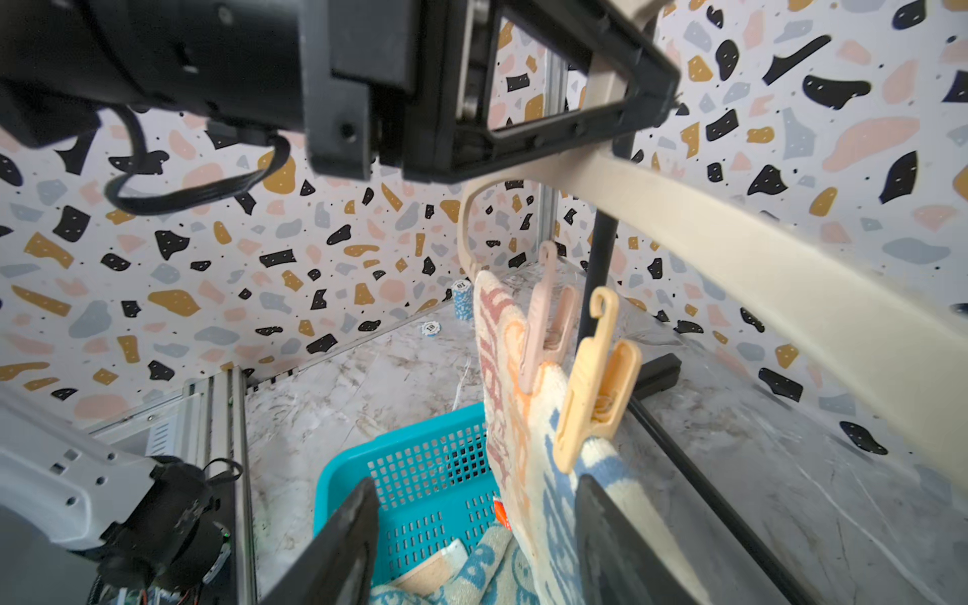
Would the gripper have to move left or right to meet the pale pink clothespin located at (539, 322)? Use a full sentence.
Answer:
From the hand's current position, the pale pink clothespin located at (539, 322) is to the right.
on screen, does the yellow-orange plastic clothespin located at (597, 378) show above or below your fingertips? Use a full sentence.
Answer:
In the camera image, the yellow-orange plastic clothespin located at (597, 378) is above the fingertips.
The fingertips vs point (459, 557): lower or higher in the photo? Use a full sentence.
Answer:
In the photo, the fingertips appear higher than point (459, 557).
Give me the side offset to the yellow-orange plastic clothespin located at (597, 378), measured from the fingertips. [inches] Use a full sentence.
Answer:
To line the gripper up with the yellow-orange plastic clothespin located at (597, 378), it needs to move 1.7 in right.
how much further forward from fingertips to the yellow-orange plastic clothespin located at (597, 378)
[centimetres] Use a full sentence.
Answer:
The approach depth from the fingertips to the yellow-orange plastic clothespin located at (597, 378) is about 3.4 cm.
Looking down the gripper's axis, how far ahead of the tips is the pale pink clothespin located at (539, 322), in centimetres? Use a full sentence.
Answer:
Along the tool axis, the pale pink clothespin located at (539, 322) sits beyond the tool tip by 7.8 cm.
